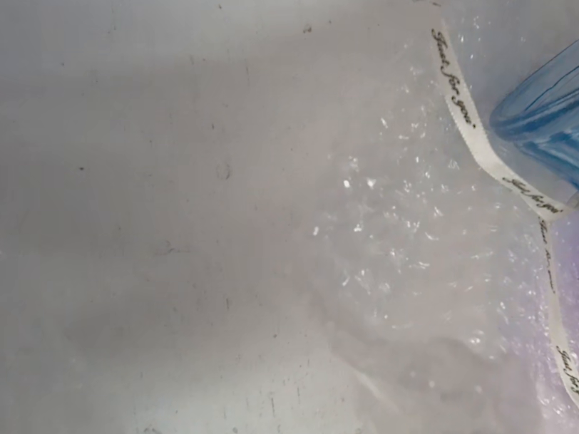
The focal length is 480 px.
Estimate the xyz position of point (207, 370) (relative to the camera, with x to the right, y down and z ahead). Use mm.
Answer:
(-24, 45, 155)

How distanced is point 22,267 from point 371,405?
0.117 meters

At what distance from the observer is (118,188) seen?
0.495 ft

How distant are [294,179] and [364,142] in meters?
0.030

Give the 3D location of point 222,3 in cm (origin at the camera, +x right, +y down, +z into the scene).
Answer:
(-2.0, -6.4, 16.5)

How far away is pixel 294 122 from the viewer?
6.63 inches

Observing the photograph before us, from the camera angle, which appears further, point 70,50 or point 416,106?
point 416,106

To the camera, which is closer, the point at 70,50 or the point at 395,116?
the point at 70,50

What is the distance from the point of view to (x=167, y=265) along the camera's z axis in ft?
0.504

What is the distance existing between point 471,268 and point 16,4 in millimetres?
164

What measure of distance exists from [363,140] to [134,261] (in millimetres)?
85

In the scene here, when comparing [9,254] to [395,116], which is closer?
[9,254]

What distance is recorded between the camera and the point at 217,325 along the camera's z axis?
0.515ft

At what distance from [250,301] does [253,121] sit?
5.6 centimetres

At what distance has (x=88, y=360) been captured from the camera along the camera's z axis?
0.146 m

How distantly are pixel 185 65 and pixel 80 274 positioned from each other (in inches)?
2.59

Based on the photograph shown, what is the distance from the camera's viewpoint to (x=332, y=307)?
168 mm

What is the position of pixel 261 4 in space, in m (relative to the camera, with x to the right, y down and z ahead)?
(-0.008, -0.067, 0.169)

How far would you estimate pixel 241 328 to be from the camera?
0.523 ft

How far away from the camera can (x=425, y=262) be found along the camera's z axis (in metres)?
0.176

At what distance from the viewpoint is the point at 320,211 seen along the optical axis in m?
0.169
